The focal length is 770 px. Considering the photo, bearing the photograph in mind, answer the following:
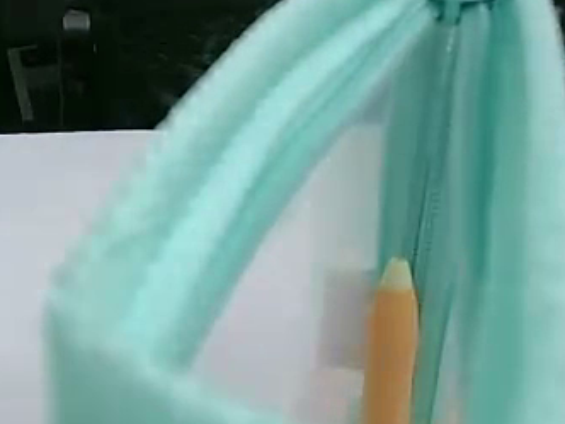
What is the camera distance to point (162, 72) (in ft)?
2.340

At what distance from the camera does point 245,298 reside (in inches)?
14.32

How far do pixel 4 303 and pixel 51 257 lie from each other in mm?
36

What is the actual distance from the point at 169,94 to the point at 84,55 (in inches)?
3.30

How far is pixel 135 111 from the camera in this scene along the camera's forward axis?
0.734 m

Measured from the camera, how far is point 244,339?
1.122 ft

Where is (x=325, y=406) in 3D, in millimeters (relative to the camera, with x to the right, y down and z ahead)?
(18, 80, 311)

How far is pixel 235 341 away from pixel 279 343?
2.0 centimetres

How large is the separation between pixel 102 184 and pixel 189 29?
0.299 m

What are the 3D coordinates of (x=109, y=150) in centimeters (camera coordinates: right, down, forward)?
(-10.6, -3.7, 47.0)

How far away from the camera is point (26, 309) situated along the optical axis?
14.05 inches

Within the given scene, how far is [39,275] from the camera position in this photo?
376 millimetres

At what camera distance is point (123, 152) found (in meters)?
0.469

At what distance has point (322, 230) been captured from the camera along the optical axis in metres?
0.410

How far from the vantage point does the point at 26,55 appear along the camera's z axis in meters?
1.159

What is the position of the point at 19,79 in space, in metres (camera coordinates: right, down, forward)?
(-0.400, -0.201, 1.175)
